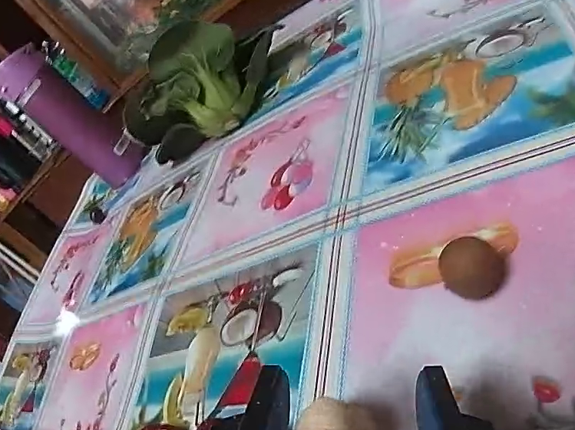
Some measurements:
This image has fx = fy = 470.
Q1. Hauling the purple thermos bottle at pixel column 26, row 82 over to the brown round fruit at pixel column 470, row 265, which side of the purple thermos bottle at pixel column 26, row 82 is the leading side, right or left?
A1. right

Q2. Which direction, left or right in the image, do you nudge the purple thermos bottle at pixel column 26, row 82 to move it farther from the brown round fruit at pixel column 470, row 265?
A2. left

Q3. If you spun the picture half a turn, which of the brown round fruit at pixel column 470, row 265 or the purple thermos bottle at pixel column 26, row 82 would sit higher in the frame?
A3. the brown round fruit

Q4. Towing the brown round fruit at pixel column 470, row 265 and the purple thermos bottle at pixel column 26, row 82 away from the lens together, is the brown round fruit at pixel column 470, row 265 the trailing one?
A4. yes

